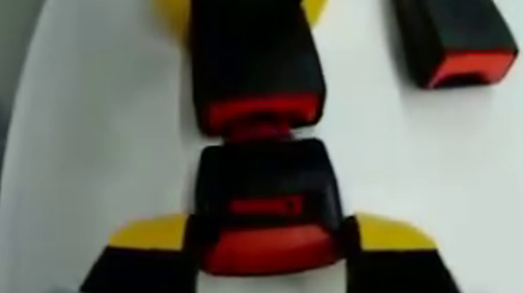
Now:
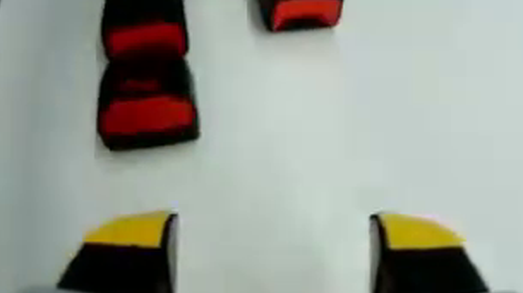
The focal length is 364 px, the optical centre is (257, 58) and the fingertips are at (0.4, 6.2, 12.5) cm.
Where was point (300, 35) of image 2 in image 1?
[458, 93]
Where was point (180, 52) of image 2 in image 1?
[309, 121]
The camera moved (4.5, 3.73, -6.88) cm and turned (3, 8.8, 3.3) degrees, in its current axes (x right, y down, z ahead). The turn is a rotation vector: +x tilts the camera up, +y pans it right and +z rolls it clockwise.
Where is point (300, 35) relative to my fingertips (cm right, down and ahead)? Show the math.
Match in image 1: (458, 93)
Lens distortion: too large to triangulate
Depth ≈ 24.0 cm
Right of the camera = (x - centre x) × depth / focal length = (300 - 257) × 24.0 / 364 = 2.8 cm
Down from the camera = (y - centre y) × depth / focal length = (35 - 58) × 24.0 / 364 = -1.5 cm
From the fingertips = (right, down, depth) - fingertips = (2.8, -1.5, 24.0) - (0.4, 6.2, 12.5) = (2.4, -7.7, 11.5) cm
Between the fingers? no
